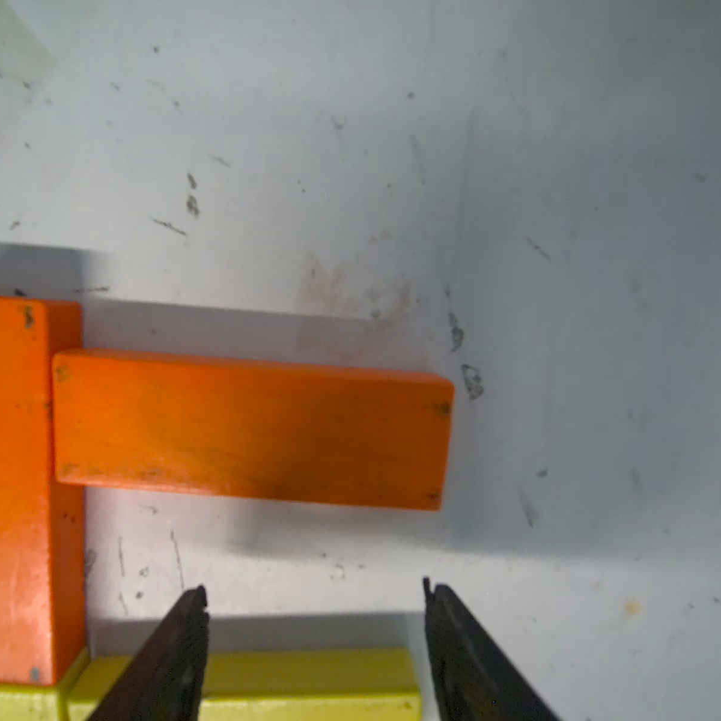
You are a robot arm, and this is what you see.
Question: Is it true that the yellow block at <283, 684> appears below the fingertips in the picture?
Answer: Yes.

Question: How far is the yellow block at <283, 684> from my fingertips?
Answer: My estimate: 2.7cm.

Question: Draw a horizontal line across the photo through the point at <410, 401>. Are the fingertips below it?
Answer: Yes.

